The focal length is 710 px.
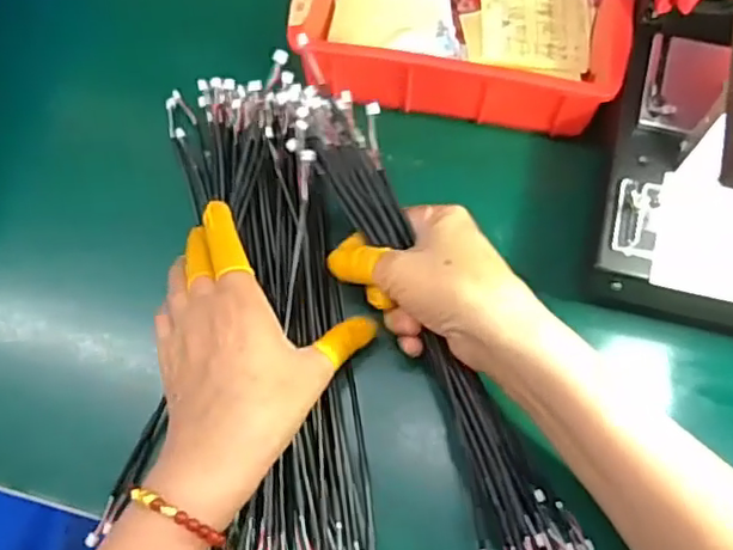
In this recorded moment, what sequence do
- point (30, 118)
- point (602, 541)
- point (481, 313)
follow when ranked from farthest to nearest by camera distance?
point (30, 118), point (602, 541), point (481, 313)

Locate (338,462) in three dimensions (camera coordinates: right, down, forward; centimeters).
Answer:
(-1.5, 10.3, 38.6)

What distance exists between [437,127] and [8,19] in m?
0.318

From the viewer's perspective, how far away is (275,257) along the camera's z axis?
0.418m

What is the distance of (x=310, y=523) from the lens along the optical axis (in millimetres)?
369

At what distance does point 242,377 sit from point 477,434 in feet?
0.414

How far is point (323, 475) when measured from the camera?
380 mm

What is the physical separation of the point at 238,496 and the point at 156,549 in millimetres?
42

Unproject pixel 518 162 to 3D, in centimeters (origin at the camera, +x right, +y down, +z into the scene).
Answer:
(9.6, -7.1, 45.5)

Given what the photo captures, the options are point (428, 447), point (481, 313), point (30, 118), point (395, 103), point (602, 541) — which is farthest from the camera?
point (30, 118)

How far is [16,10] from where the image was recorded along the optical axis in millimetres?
523

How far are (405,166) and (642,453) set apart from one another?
0.235 m

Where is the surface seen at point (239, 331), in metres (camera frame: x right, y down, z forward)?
(-0.063, 0.028, 0.353)

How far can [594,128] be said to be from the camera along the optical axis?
443 mm

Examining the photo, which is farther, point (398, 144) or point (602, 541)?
point (398, 144)

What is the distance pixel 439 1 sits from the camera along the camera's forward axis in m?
0.483

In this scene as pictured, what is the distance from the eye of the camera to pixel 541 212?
43.9 cm

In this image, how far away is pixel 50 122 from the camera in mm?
561

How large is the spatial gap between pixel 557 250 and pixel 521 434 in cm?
11.3

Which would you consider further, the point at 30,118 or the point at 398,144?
the point at 30,118

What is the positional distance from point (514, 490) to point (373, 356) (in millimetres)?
115

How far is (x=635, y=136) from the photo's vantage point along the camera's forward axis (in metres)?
0.392
